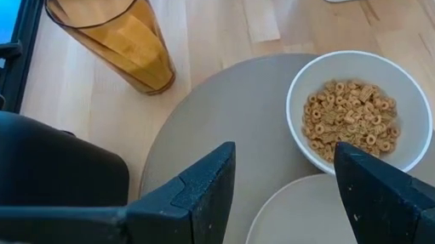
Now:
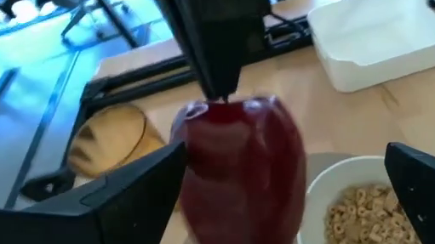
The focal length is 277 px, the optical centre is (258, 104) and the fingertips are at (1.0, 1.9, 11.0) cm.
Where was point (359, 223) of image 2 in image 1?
[336, 109]
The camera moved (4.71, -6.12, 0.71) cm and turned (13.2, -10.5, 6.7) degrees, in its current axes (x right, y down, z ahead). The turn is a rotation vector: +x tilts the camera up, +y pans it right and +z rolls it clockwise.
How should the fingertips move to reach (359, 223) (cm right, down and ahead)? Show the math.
In image 1: (336, 109)
Lens distortion: small
Corrected for the turn = (336, 109) rotated by (-13.2, 10.5, -6.7) degrees = (402, 164)
Parallax in y = 164 - 223 = -59 px
Pixels from centre = 164 - 104 = 60 px
Depth = (focal length * move down - pixels from centre * move ahead) / parallax = (277 * (-6.12) - 60 * 0.71) / (-59) = (-1695.24 - 42.6) / (-59) = -1737.84 / (-59) = 29.5 cm
Right of the camera ≈ 10.9 cm
Down from the camera ≈ 12.8 cm
Offset = (right, down, depth) - fingertips = (10.9, 12.8, 29.5) - (1.0, 1.9, 11.0) = (9.9, 10.9, 18.5) cm
Between the fingers? no
